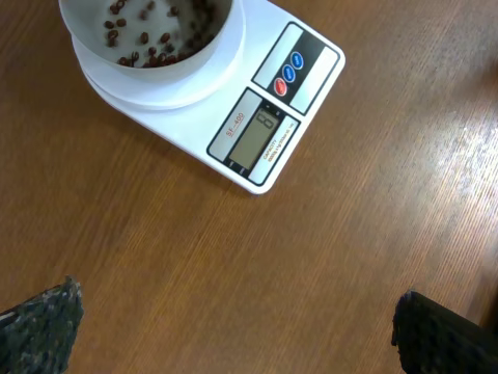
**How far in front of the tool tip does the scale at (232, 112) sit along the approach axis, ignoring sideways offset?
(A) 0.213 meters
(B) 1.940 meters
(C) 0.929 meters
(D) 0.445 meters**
(A) 0.213 meters

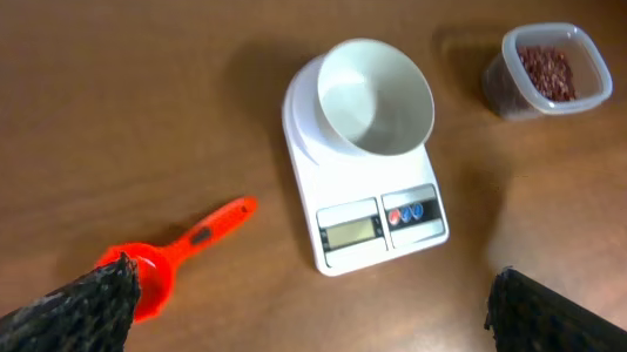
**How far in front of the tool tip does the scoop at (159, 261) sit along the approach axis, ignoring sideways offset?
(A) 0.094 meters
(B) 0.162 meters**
(B) 0.162 meters

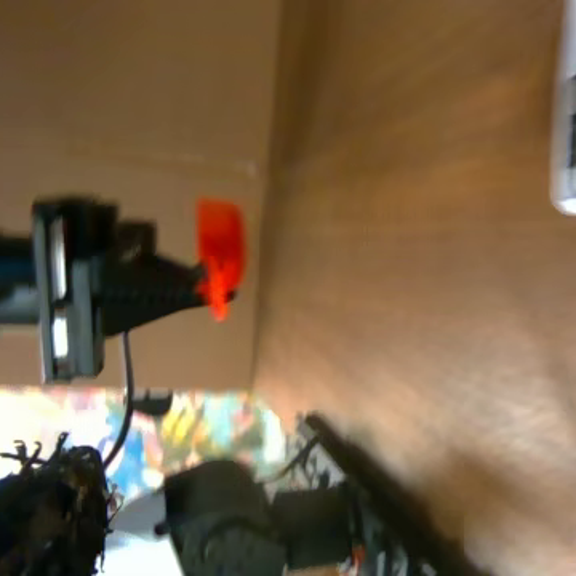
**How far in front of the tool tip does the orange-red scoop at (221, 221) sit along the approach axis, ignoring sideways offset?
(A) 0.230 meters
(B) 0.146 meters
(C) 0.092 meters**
(A) 0.230 meters

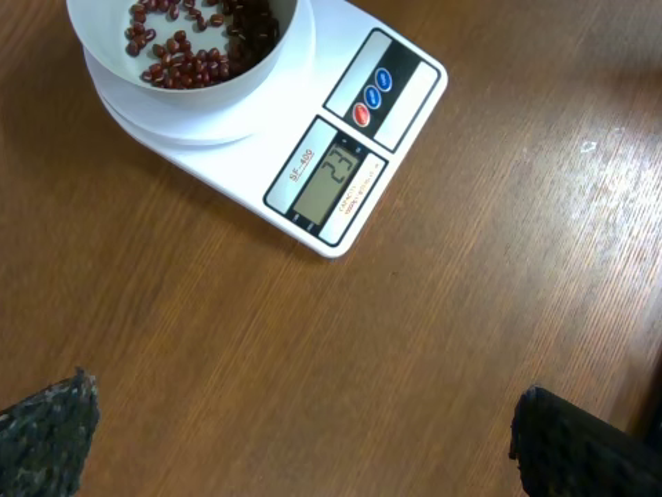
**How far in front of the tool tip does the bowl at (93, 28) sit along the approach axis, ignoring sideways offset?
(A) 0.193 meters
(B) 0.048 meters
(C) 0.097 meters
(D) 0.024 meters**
(A) 0.193 meters

